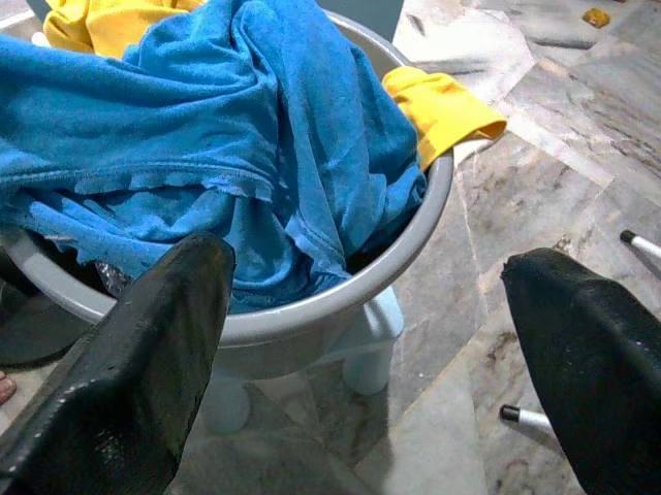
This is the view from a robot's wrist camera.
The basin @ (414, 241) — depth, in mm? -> Measured from the camera, the basin @ (414, 241) is 266 millimetres away.
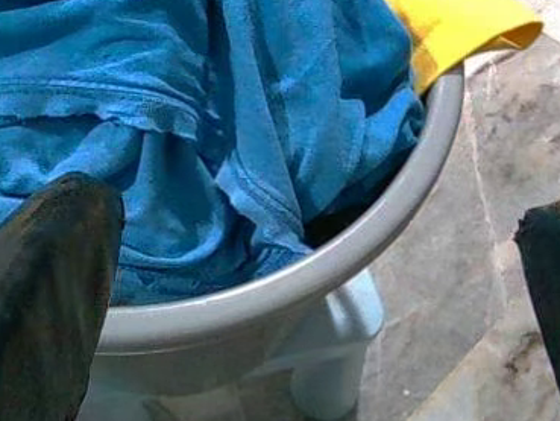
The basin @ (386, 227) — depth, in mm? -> Measured from the camera, the basin @ (386, 227) is 258 millimetres away.
